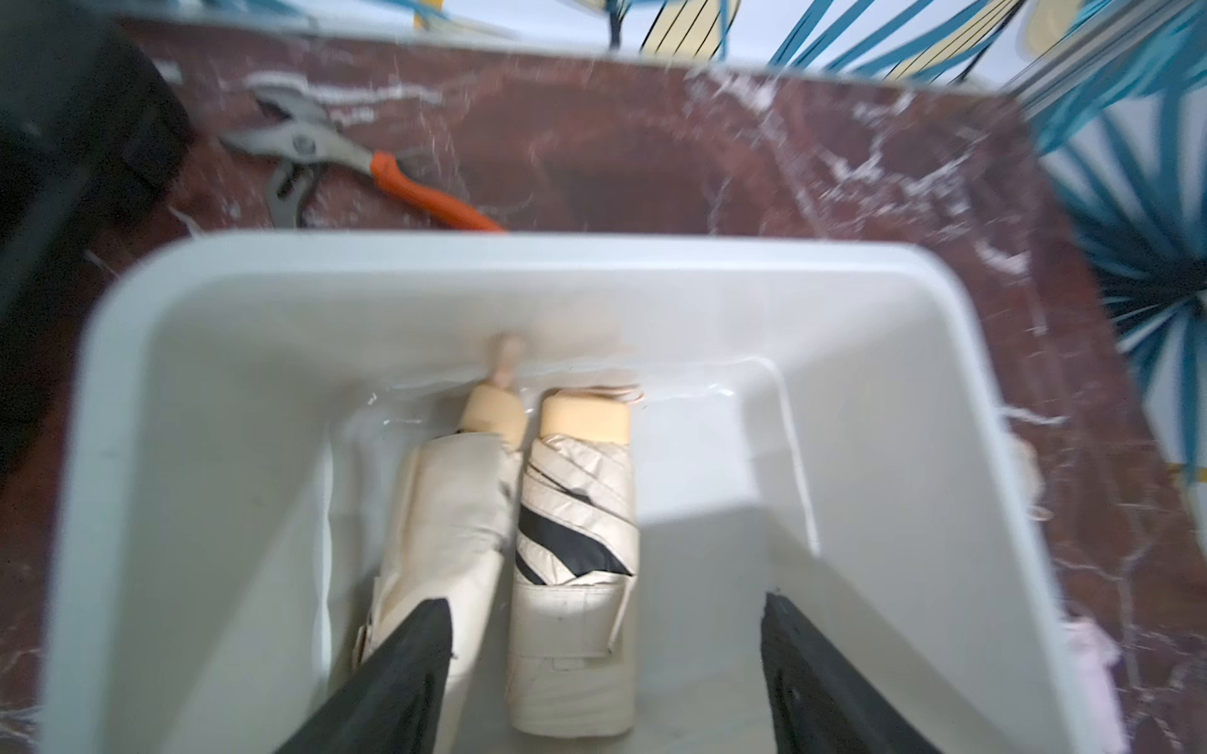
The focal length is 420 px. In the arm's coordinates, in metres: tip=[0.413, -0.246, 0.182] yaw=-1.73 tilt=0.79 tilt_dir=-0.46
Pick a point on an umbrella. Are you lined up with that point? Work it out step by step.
Umbrella: pixel (572, 653)
Going straight down, the gripper lands at: (528, 550)
Gap right in the picture ≈ 0.022 m
Gap up in the picture ≈ -0.044 m
Picture right, in the arm's axes = (cos(yaw), sin(yaw)) = (cos(-1.73), sin(-1.73)) = (-0.159, -0.987)
Picture up, in the arm's axes = (-sin(yaw), cos(yaw)) = (0.987, -0.159)
Move = gap right × picture right + gap up × picture up = 0.022 × (-0.159, -0.987) + (-0.044) × (0.987, -0.159) = (-0.047, -0.015) m
New position = tip + move = (0.413, -0.246) + (-0.047, -0.015) = (0.366, -0.261) m
Distance to move = √((-0.047)² + (-0.015)²) = 0.049 m
Lined up (within 0.02 m)? 0.049 ≥ 0.02, so no
